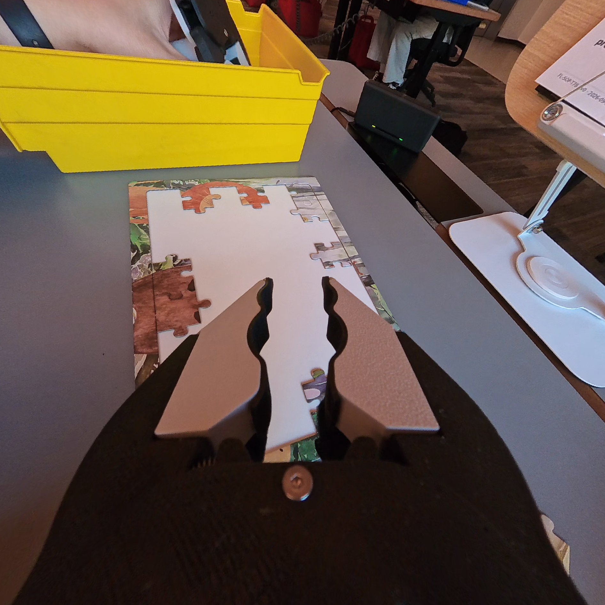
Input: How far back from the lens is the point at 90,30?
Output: 212 millimetres
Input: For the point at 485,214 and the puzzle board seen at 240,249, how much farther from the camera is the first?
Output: 123 millimetres
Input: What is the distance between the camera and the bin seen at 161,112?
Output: 244 millimetres
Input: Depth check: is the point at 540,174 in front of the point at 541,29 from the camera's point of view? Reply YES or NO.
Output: NO
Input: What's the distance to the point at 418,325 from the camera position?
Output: 247 millimetres
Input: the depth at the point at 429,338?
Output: 242 millimetres
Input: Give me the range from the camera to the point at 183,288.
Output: 219 millimetres
